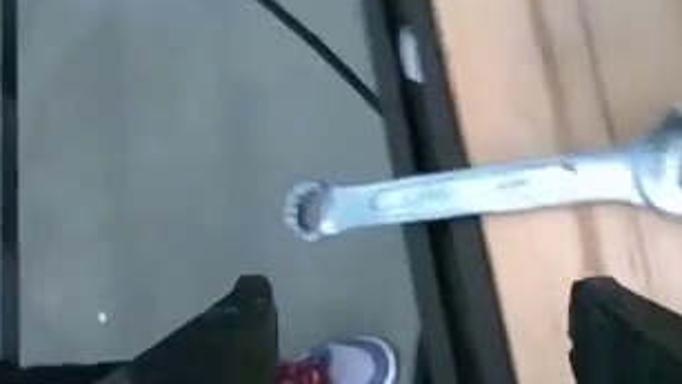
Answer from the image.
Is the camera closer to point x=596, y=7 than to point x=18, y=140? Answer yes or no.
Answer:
yes
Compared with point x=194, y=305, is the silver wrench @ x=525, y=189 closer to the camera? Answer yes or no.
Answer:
yes
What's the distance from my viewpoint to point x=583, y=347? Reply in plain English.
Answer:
The z-distance from the camera to point x=583, y=347 is 99 mm.
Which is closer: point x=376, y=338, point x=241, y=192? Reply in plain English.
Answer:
Between point x=376, y=338 and point x=241, y=192, the one closer to the camera is point x=376, y=338.
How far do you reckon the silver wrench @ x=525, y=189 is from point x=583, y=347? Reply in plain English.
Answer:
The real-world distance between the silver wrench @ x=525, y=189 and point x=583, y=347 is approximately 66 mm.
